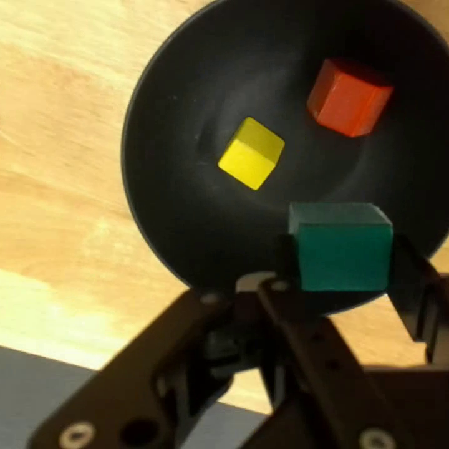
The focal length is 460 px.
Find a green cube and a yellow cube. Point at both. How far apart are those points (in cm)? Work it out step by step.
Green cube: at (345, 259), depth ≈ 15.7 cm
Yellow cube: at (252, 153), depth ≈ 25.6 cm
Difference in the image plane ≈ 6.3 cm
Depth difference = 25.6 − 15.7 = 9.9 cm
Straight-line distance = √(difference in the image plane² + depth difference²) = √(6.3² + 9.9²) = 11.7 cm
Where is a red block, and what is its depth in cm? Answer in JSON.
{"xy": [349, 98], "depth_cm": 22.8}
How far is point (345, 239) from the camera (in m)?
0.154
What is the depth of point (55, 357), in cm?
35.6
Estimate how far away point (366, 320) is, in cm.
34.5
